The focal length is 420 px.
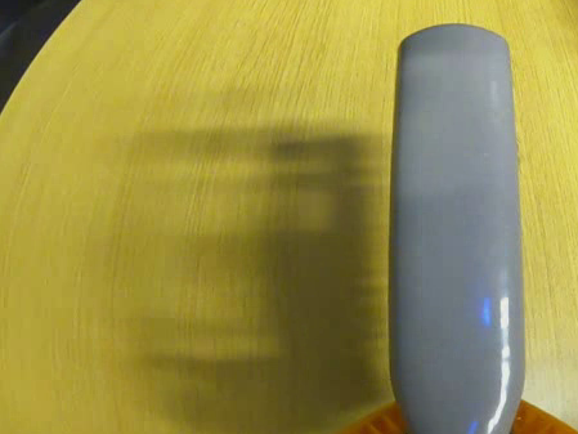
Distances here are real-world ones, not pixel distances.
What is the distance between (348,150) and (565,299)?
0.588 feet

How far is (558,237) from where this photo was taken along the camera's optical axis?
221 mm

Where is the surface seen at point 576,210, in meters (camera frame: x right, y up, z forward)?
(0.189, 0.005, 0.225)

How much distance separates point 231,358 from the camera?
227 mm

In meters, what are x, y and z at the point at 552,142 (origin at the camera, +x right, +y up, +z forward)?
(0.185, 0.064, 0.246)

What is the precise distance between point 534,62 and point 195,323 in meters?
0.338

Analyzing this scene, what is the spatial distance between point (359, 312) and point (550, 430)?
0.142 metres

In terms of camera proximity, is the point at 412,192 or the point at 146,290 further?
the point at 146,290

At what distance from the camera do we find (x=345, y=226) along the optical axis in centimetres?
24.7

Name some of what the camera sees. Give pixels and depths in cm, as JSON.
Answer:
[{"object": "yellow counter", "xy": [180, 126], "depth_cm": 29.1}]

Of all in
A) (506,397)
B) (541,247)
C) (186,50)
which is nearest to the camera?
(506,397)

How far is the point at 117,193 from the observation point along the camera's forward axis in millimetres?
278

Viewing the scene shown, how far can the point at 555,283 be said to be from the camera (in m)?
0.211

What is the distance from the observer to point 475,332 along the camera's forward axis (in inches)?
3.48

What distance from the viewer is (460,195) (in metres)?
0.097

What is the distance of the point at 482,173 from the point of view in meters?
0.097

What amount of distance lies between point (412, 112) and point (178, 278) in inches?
7.49

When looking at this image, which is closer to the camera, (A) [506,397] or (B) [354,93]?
(A) [506,397]
